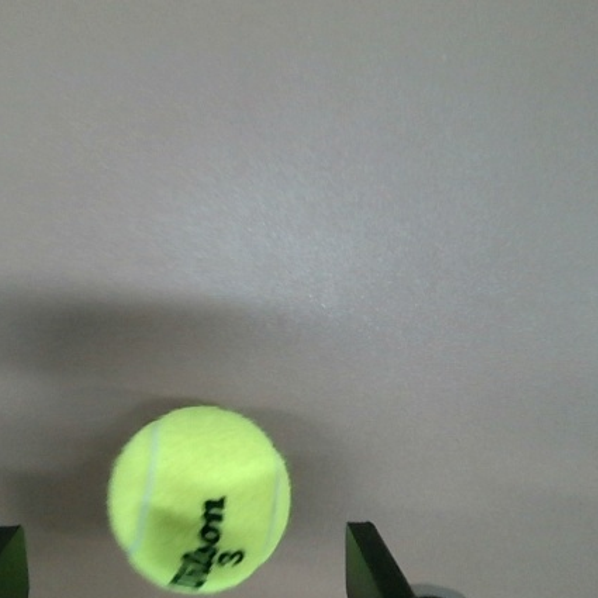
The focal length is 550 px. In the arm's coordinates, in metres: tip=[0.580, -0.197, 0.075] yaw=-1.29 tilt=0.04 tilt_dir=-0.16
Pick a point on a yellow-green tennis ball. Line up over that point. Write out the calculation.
Yellow-green tennis ball: pixel (199, 493)
Spot straight below the gripper: (190, 505)
Offset right in the image ≈ 0.003 m
Offset up in the image ≈ 0.004 m
Image right, in the arm's axes = (cos(yaw), sin(yaw)) = (cos(-1.29), sin(-1.29)) = (0.277, -0.961)
Image up, in the arm's axes = (-sin(yaw), cos(yaw)) = (0.961, 0.277)
Move = offset right × image right + offset up × image up = 0.003 × (0.277, -0.961) + 0.004 × (0.961, 0.277) = (0.005, -0.002) m
New position = tip + move = (0.580, -0.197) + (0.005, -0.002) = (0.585, -0.199) m
Distance to move = √(0.005² + (-0.002)²) = 0.005 m
Lined up already (within 0.02 m)? 0.005 < 0.02, so yes
